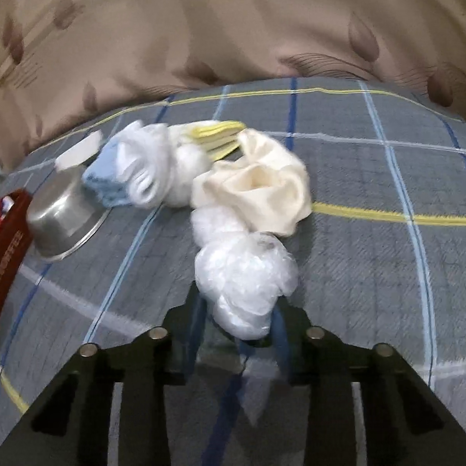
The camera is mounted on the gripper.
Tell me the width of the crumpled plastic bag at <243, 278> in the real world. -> 1.7 in.
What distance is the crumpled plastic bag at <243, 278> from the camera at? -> 4.0 in.
